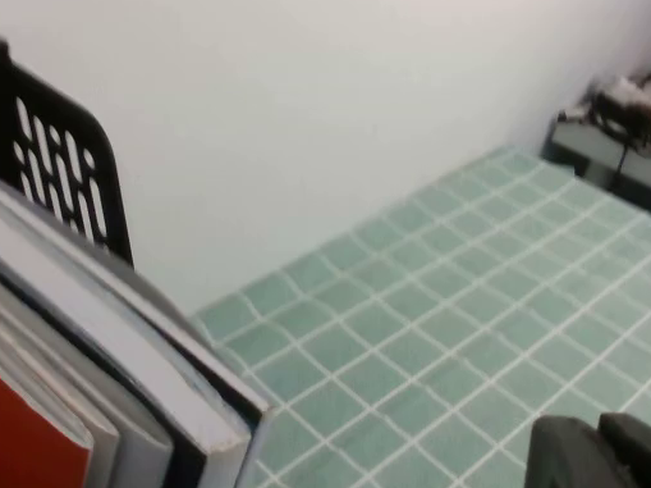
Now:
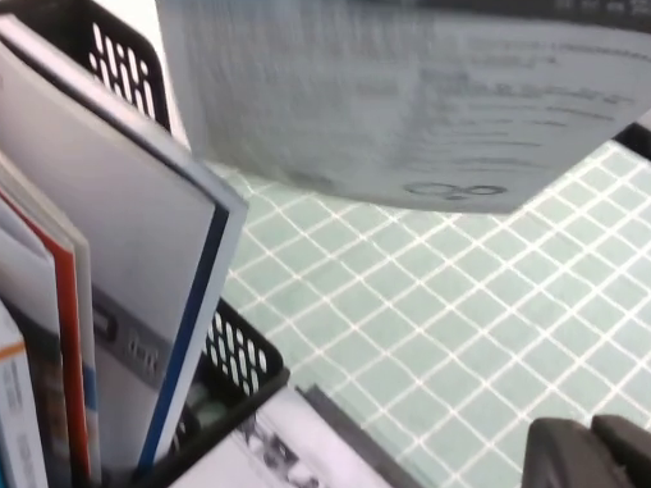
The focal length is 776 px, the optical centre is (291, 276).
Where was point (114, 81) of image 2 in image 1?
[48, 180]
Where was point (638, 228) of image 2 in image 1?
out of view
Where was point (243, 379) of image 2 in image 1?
out of view
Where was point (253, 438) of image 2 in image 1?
out of view
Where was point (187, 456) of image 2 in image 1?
out of view
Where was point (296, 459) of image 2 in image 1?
out of view
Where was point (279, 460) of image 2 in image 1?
out of view
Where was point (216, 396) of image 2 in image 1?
out of view
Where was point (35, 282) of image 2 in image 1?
out of view
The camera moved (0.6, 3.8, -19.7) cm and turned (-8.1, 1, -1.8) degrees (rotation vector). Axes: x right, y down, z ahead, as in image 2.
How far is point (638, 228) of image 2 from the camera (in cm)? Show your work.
Match in image 1: out of view, so can't triangulate
Depth ≈ 89.9 cm
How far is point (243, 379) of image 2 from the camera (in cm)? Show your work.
Match in image 1: out of view, so can't triangulate
Depth ≈ 61.9 cm
